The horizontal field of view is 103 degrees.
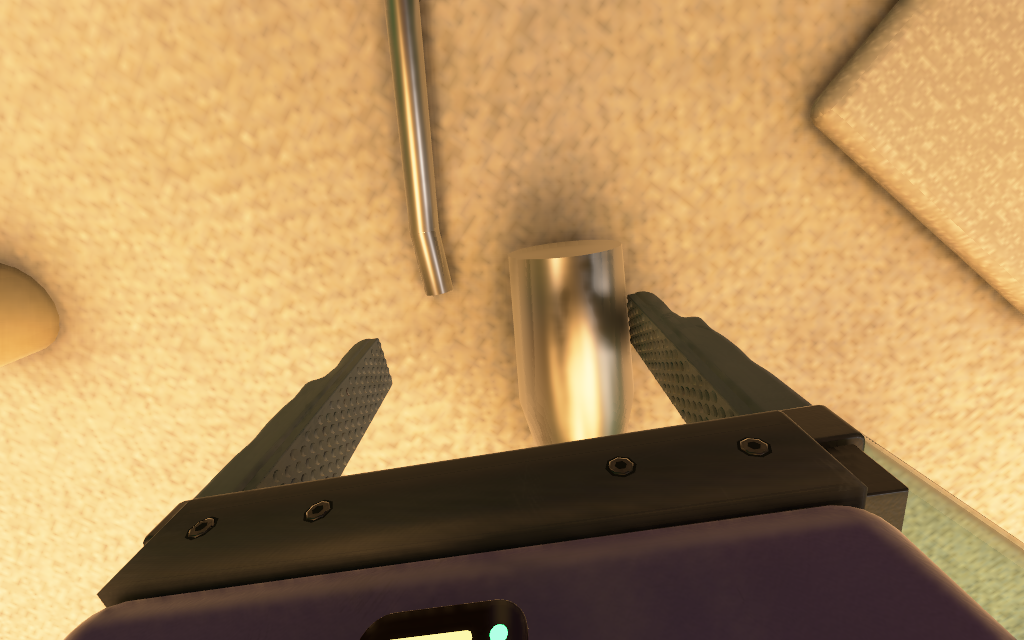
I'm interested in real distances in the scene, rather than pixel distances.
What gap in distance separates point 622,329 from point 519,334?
0.145ft

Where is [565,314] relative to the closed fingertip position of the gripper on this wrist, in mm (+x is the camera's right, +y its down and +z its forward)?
(24, -12, -21)

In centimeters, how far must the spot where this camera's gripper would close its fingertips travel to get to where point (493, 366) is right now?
4.7

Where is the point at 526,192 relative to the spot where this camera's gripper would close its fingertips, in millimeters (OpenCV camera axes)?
(10, -71, 13)

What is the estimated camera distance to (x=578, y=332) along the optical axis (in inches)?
6.56

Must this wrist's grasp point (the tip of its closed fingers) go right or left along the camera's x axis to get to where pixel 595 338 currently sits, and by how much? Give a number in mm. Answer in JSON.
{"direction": "right", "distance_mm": 37}

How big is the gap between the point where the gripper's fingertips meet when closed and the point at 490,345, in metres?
0.041

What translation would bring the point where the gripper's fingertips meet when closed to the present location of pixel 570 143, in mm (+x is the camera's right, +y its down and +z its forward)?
(30, -91, 6)

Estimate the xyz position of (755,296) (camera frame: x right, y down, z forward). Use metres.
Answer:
(0.127, -0.012, 0.215)

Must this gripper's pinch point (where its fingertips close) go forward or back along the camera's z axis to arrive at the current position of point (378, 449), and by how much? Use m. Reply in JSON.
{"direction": "forward", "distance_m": 0.062}

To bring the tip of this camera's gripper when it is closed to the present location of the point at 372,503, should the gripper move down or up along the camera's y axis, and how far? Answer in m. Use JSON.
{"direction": "down", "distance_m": 0.021}

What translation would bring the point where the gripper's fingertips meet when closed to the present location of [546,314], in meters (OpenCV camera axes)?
(0.017, -0.012, -0.018)

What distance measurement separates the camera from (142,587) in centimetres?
6.0

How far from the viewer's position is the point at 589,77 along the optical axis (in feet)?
0.598

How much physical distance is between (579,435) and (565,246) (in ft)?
0.278

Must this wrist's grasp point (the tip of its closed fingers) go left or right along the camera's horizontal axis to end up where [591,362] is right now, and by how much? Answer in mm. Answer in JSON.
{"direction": "right", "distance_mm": 36}

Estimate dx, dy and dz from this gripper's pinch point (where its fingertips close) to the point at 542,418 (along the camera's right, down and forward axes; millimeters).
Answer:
(17, 35, -2)

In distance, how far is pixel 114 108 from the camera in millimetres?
187

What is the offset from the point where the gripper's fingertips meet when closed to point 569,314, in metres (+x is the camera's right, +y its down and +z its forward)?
(0.026, -0.012, -0.021)

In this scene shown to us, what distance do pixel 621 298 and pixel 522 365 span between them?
0.171 ft
